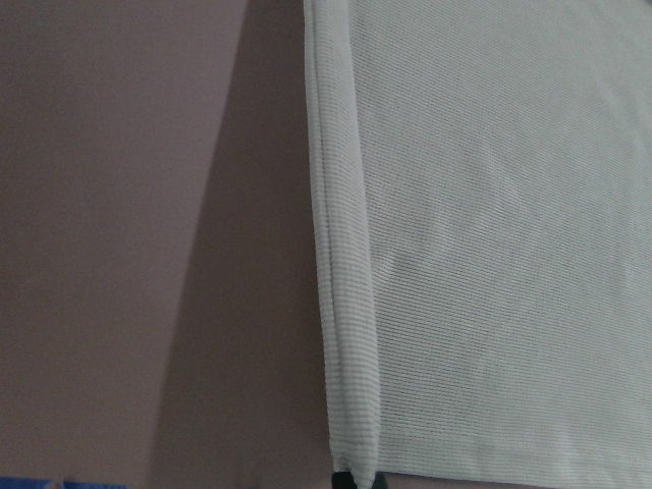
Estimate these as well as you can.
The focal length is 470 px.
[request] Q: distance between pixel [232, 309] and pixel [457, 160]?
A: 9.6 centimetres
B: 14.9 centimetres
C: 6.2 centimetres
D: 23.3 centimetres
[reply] B
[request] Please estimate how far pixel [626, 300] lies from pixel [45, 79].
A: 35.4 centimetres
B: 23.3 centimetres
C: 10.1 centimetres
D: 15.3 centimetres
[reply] A
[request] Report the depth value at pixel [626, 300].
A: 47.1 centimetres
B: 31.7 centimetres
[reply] B
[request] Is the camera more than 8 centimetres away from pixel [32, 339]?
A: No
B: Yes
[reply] B
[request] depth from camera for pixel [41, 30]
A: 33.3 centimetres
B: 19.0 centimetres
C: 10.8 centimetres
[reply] B
